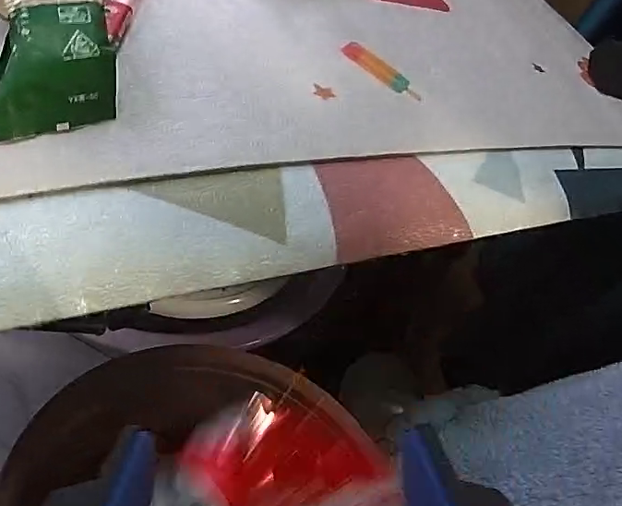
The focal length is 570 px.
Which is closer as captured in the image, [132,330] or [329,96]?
[329,96]

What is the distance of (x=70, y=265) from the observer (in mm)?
188

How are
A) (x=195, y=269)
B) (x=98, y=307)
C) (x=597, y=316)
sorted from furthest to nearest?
(x=597, y=316) > (x=195, y=269) > (x=98, y=307)

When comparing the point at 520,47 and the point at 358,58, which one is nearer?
the point at 358,58

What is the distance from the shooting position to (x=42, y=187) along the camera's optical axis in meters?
0.194

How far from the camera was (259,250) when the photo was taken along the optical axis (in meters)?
0.226

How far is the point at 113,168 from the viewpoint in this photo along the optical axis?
211 millimetres

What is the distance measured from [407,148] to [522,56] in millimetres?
215

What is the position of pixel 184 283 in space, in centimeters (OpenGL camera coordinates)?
(-4.7, -1.1, -20.9)

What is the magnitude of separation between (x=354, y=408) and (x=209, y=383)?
13.97 inches

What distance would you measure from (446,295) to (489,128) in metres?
0.589

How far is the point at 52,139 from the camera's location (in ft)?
0.679

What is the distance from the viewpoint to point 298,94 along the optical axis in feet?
0.913

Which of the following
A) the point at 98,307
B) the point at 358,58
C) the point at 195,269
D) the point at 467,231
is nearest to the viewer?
the point at 98,307

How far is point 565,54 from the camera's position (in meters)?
0.477

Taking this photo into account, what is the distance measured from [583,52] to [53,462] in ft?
1.943

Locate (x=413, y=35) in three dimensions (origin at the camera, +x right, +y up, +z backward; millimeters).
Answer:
(72, 149, -366)

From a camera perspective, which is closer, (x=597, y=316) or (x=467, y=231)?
(x=467, y=231)

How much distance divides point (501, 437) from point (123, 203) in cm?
33.3

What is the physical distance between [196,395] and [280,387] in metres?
0.067

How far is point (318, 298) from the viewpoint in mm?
610

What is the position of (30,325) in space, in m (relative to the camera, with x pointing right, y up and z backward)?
(-0.096, -0.024, -0.178)

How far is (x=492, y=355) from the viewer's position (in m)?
0.738
